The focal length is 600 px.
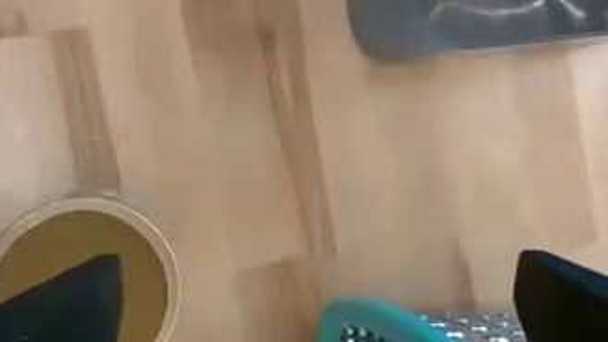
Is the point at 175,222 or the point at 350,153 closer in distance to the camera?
the point at 175,222

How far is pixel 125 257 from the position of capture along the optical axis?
18.0 centimetres

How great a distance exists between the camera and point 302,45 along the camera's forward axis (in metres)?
0.309

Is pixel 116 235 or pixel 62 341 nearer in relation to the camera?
pixel 62 341

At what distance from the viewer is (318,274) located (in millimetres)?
312

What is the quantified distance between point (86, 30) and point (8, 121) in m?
0.055

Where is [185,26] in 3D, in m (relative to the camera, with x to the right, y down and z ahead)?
(-0.058, -0.070, 0.291)

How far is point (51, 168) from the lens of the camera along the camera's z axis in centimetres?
27.3

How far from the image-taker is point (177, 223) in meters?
0.290

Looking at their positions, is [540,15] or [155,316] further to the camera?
[540,15]

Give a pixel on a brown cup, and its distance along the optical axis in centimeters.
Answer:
(67, 238), 17.5 centimeters

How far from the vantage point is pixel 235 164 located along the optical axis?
0.980 ft

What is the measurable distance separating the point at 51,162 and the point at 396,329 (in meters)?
0.170

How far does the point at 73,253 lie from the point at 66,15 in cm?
14.3

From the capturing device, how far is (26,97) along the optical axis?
0.884ft

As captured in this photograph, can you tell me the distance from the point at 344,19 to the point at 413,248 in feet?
0.415

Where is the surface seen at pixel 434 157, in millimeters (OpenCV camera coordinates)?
(70, -8, 332)

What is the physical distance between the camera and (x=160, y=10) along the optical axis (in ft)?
0.945
